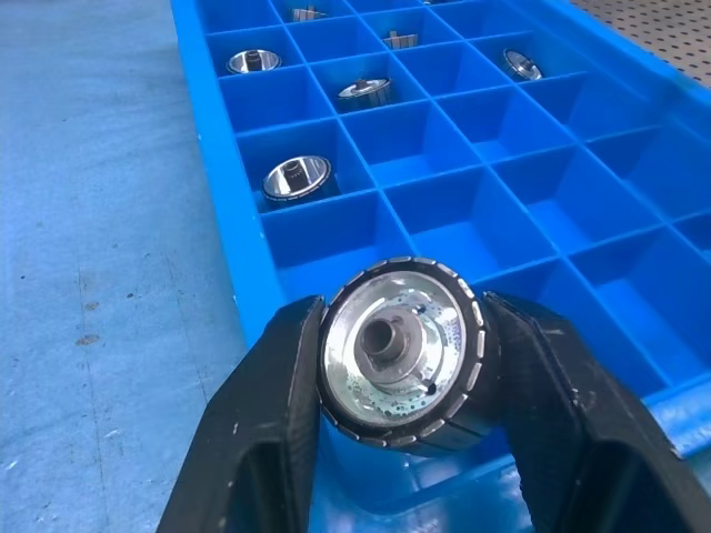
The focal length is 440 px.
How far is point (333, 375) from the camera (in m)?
0.093
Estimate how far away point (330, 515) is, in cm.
9.0
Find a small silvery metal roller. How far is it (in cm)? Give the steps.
Location: (367, 93)
Edges: (339, 98), (391, 89)
Size in the image = sqrt((391 - 339)^2 + (98 - 89)^2) = 53 px
True size ≈ 3.0 cm
Distance from the camera = focal length * true size / size in the image = 440 * 3.0 / 53 = 24.9 cm
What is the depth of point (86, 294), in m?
0.203
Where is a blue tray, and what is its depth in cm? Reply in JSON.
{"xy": [559, 189], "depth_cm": 22.6}
